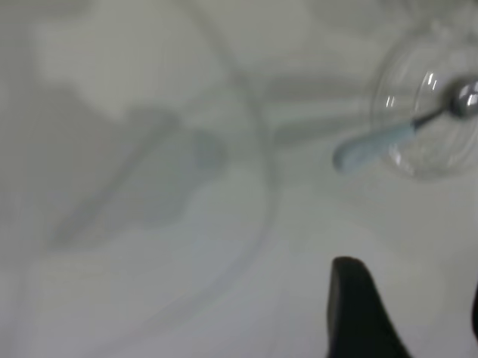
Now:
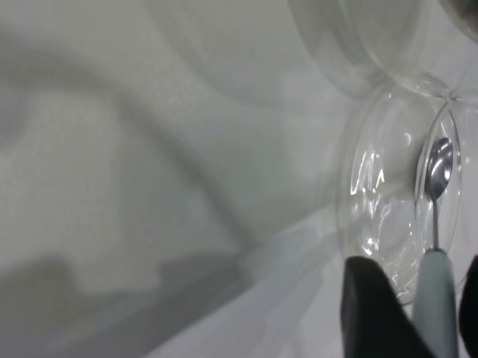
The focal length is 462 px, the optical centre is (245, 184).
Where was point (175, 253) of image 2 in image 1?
[283, 105]
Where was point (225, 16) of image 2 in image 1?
out of view
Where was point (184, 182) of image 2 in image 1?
[293, 72]
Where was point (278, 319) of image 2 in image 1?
[334, 159]
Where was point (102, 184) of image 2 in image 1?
[257, 65]
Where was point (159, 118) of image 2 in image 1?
[286, 40]
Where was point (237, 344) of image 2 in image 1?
[308, 161]
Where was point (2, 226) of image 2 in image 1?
[219, 73]
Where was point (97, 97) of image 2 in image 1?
[261, 27]
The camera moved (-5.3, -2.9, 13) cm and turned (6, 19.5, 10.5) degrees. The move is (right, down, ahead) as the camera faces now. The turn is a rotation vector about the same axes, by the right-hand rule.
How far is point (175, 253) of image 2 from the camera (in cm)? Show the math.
Same point in image 1: (283, 105)
Lens distortion: small
With the camera's turn undone = (283, 105) rotated by (-6, -19.5, -10.5) degrees = (113, 161)
Shift in y = 161 - 253 = -92 px
Pixels from centre = 161 - 184 = -23 px
Depth = (focal length * move down - pixels from centre * move ahead) / shift = (462 * (-2.9) - (-23) * 13) / (-92) = (-1339.8 - (-299)) / (-92) = -1040.8 / (-92) = 11.3 cm
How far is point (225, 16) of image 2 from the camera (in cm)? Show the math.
Same point in image 1: out of view, so can't triangulate
Depth by eye ≈ 12.1 cm
